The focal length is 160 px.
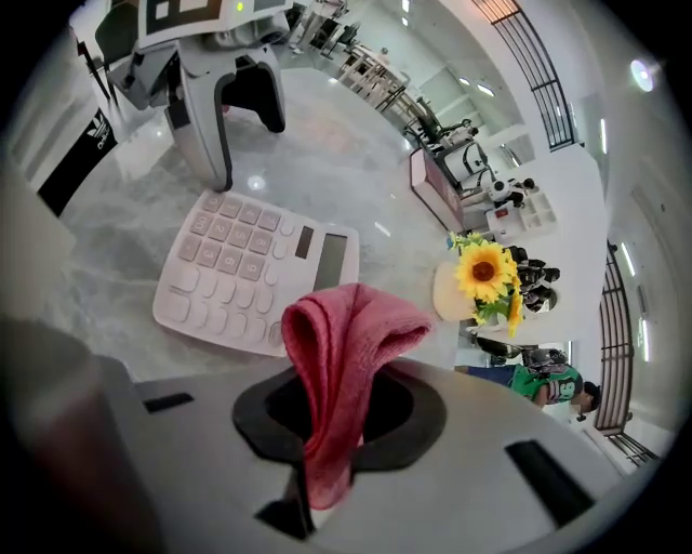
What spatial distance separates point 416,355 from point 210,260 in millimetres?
309

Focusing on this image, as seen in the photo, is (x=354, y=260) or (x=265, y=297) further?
(x=354, y=260)

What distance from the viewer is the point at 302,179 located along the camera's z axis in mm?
185

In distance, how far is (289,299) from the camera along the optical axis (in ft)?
0.41

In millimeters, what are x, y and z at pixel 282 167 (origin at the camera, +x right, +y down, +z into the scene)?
(-76, -124, 172)

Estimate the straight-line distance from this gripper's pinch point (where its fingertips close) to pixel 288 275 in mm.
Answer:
66

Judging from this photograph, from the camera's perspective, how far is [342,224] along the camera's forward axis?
20.7 cm

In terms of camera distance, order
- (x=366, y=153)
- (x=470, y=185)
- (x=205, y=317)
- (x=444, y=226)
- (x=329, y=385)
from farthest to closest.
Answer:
1. (x=470, y=185)
2. (x=444, y=226)
3. (x=366, y=153)
4. (x=205, y=317)
5. (x=329, y=385)

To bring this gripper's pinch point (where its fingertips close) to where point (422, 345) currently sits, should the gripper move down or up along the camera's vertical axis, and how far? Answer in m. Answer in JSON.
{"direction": "down", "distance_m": 0.084}

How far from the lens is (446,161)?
2.93m

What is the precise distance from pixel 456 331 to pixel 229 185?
1.692 ft

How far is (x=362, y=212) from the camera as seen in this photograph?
9.24 inches

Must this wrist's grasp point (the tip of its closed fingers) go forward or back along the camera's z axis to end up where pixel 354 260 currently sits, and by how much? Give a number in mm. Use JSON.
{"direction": "forward", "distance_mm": 38}

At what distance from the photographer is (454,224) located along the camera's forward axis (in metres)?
0.41

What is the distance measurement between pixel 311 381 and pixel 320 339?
23mm

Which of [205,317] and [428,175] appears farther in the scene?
[428,175]

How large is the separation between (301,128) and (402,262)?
27.1cm

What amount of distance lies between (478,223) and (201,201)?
4303 mm

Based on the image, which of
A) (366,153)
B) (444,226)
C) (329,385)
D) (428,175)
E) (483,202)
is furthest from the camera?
(483,202)

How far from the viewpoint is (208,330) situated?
0.09m

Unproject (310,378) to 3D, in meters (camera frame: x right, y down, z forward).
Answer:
(-0.017, 0.054, 0.071)

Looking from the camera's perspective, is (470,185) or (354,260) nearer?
(354,260)

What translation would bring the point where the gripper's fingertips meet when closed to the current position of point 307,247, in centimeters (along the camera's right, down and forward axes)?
(-2.6, -7.3, 3.5)

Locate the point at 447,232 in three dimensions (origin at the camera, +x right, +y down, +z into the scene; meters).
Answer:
(0.304, -0.111, 0.434)

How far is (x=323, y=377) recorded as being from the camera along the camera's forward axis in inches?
2.69

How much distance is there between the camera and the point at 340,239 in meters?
0.15
